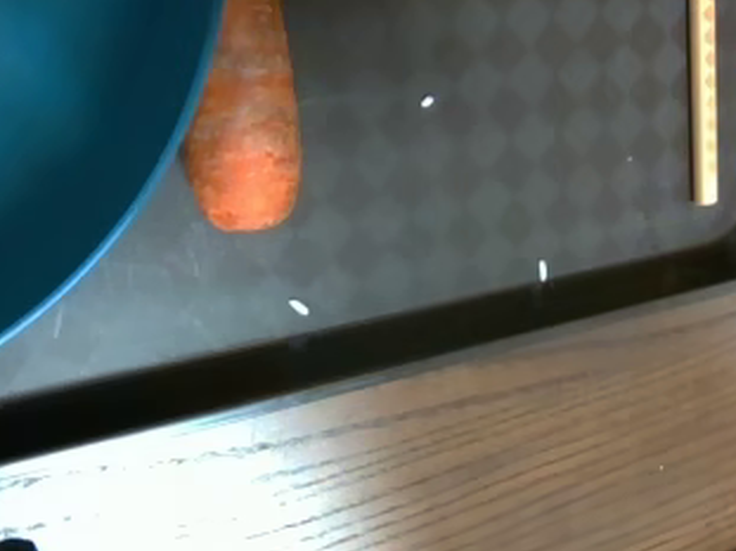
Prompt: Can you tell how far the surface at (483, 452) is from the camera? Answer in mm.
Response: That's 258 millimetres.

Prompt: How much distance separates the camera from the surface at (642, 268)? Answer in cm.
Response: The camera is 26.4 centimetres from the surface at (642, 268).

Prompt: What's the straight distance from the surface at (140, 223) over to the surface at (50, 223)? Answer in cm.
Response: Somewhere around 3.6 centimetres.

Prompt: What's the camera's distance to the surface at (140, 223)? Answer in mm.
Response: Somewhere near 203 millimetres.

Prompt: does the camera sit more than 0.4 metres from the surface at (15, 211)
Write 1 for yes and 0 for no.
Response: 0

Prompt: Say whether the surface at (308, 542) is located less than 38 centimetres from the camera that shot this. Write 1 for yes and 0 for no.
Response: 1

